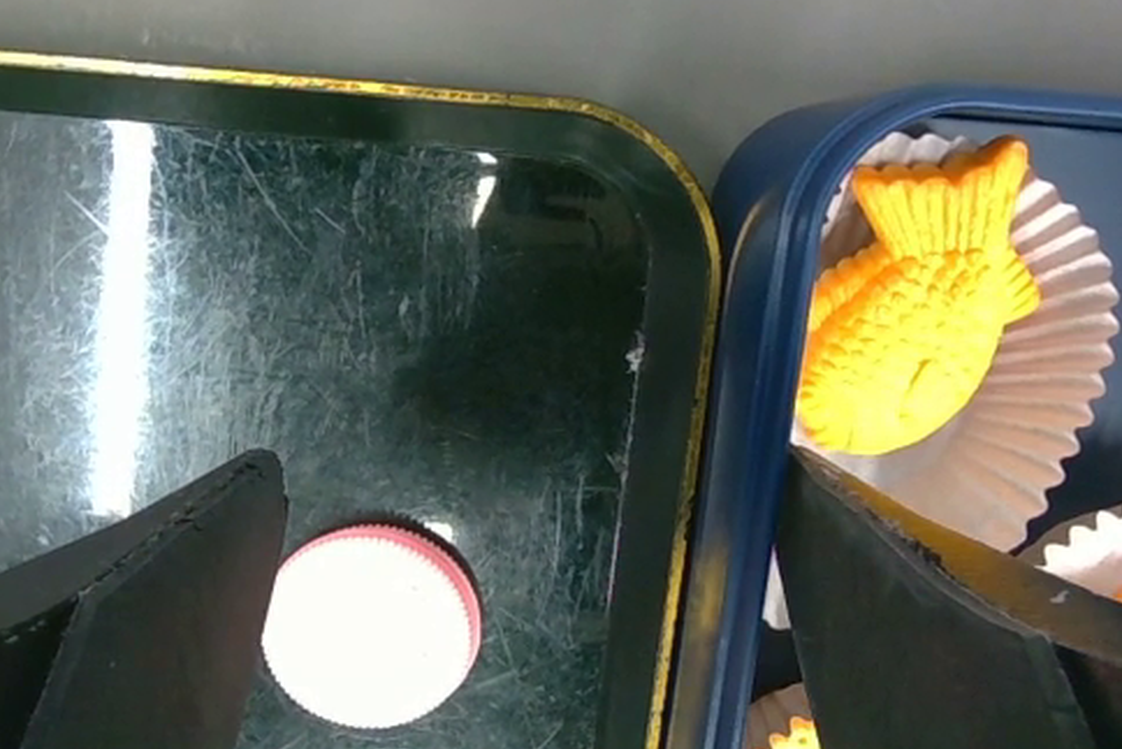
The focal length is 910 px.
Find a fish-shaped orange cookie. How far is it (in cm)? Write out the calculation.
Pixel: (916, 316)
Edge pixels: (904, 446), (946, 162)
Apparent size = √((946 - 904)² + (446 - 162)²) = 287 px
Real size ≈ 5.5 cm
Depth = focal length · real size / apparent size = 910 · 5.5 / 287 = 17.4 cm
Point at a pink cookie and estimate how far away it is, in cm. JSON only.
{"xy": [372, 624], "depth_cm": 19.2}
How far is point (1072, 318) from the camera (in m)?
0.179
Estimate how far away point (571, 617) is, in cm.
19.5
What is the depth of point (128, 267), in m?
0.182
